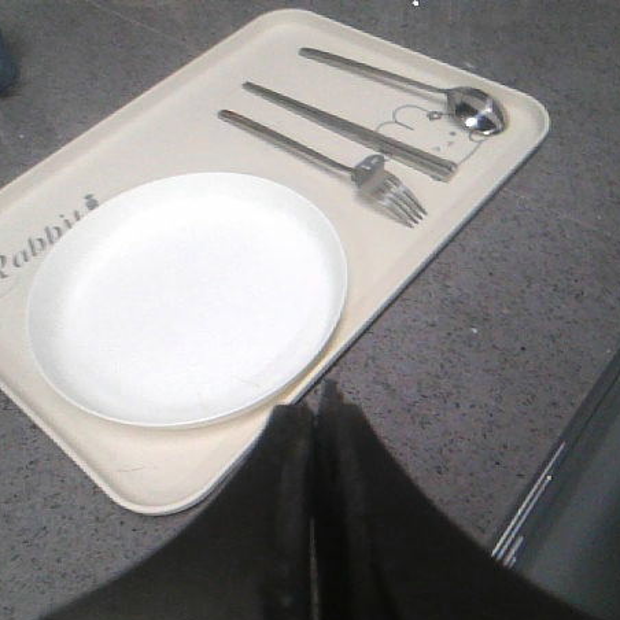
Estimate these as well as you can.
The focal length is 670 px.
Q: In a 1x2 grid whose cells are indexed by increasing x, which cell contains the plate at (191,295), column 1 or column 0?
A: column 0
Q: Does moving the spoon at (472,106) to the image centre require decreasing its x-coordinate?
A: yes
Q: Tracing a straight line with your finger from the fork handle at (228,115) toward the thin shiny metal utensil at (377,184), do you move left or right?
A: right
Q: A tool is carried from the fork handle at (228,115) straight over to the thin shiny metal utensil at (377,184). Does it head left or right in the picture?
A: right
